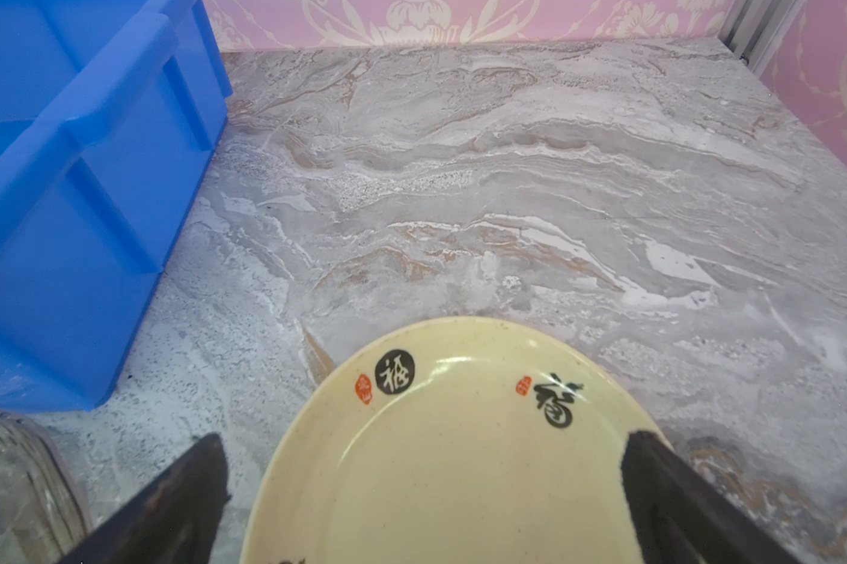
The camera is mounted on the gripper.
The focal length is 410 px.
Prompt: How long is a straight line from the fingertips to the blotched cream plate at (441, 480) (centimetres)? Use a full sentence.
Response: The distance separating the blotched cream plate at (441, 480) from the fingertips is 7.6 cm.

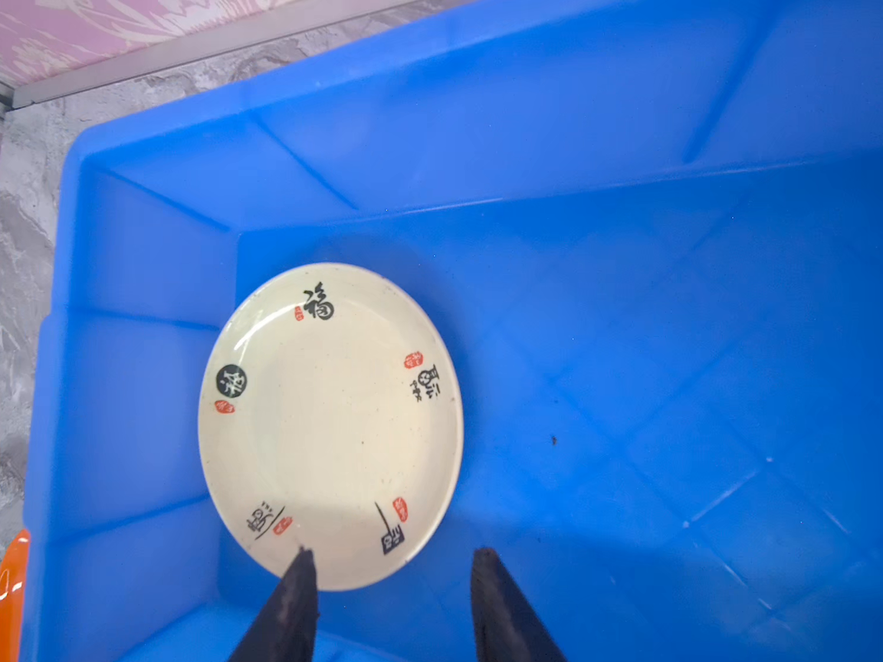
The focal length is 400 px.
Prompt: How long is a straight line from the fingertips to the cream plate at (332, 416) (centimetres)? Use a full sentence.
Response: The distance separating the cream plate at (332, 416) from the fingertips is 12.5 cm.

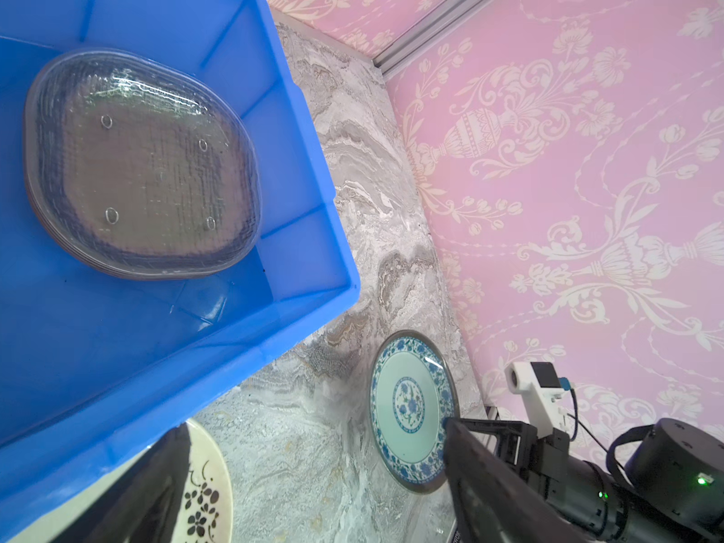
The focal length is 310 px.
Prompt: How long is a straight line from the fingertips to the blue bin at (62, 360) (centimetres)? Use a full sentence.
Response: The distance separating the blue bin at (62, 360) from the fingertips is 16.9 cm.

